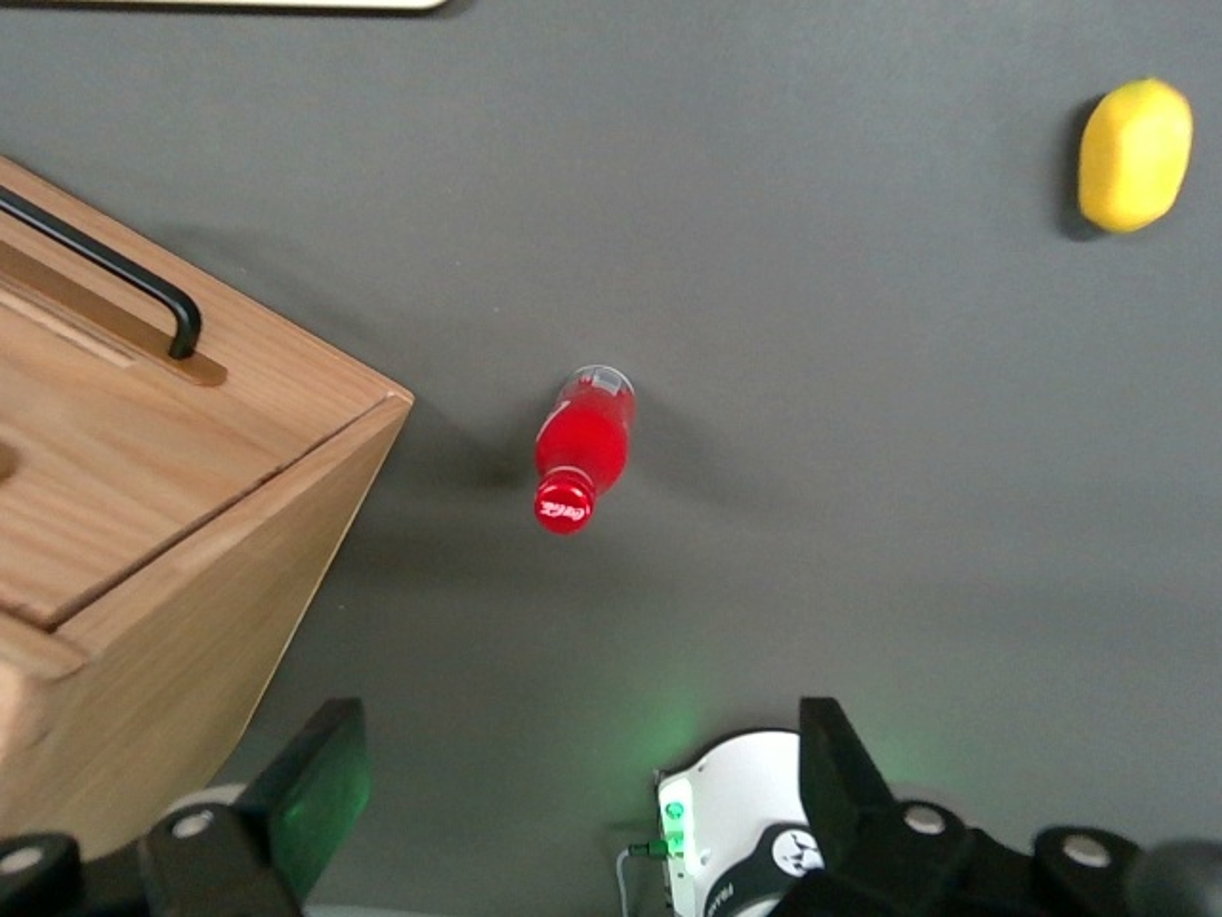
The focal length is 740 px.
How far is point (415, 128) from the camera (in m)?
0.461
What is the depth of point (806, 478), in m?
0.532
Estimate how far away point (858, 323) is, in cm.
49.2
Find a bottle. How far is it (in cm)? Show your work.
Location: (583, 438)
Edge pixels: (540, 429), (621, 469)
Size in pixels = sqrt((621 - 540)^2 + (469 - 429)^2) = 90 px
Actual size ≈ 4.9 cm
Distance from the camera = focal length * actual size / size in pixels = 740 * 4.9 / 90 = 40.3 cm
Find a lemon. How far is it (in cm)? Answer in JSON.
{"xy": [1138, 132], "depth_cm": 40.5}
